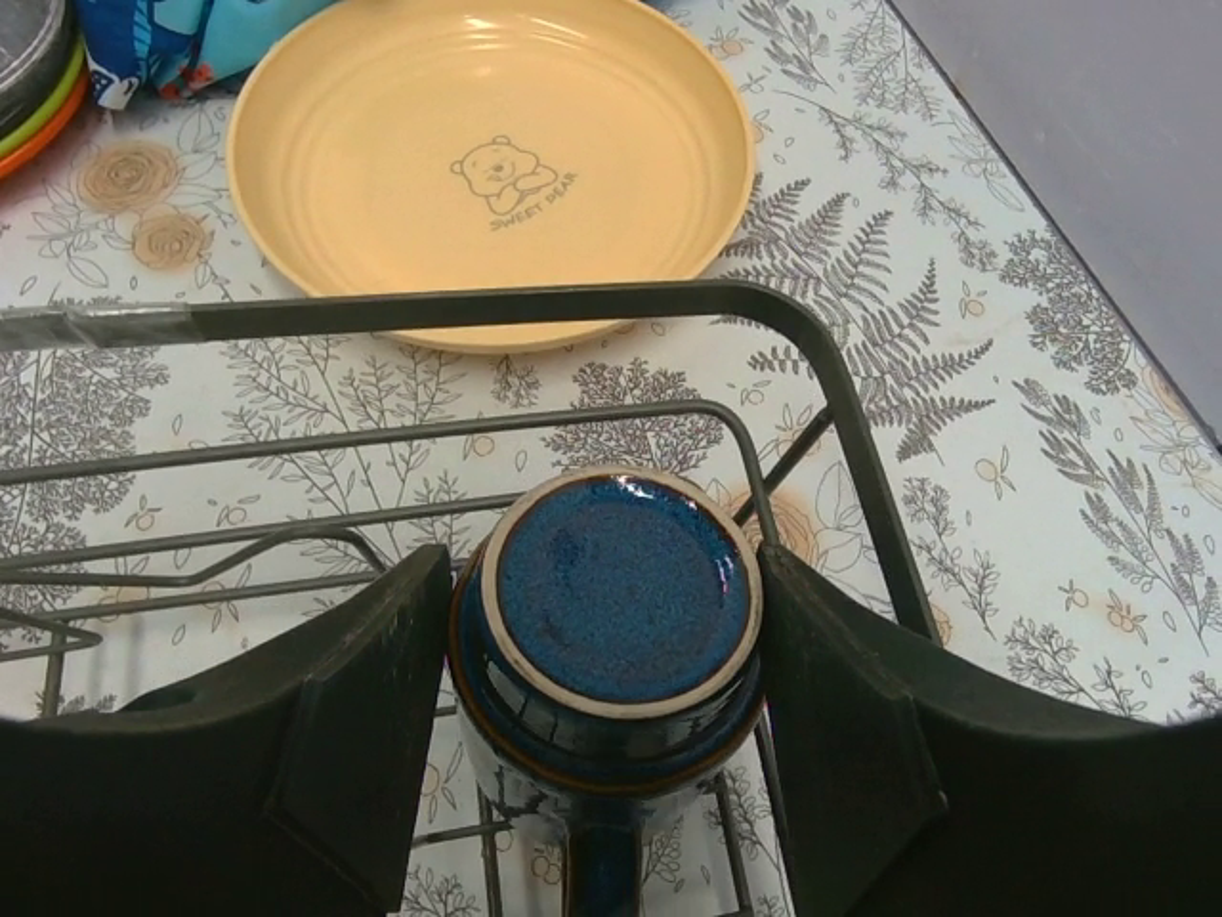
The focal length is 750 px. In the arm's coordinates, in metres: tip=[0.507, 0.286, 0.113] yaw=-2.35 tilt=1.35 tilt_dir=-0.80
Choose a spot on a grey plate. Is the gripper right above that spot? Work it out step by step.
Grey plate: at (35, 77)
Going straight down, the gripper lands at: (604, 563)
Error right in the picture ≈ -0.207 m
Error up in the picture ≈ 0.201 m
Picture right, in the arm's axes = (cos(yaw), sin(yaw)) = (cos(-2.35), sin(-2.35)) = (-0.703, -0.711)
Picture up, in the arm's axes = (-sin(yaw), cos(yaw)) = (0.711, -0.703)
Move = error right * picture right + error up * picture up = -0.207 * (-0.703, -0.711) + 0.201 * (0.711, -0.703) = (0.288, 0.006) m
New position = tip + move = (0.507, 0.286) + (0.288, 0.006) = (0.795, 0.292) m
Distance to move = sqrt(0.288^2 + 0.006^2) = 0.288 m
Lined up (within 0.02 m)? 0.288 >= 0.02, so no
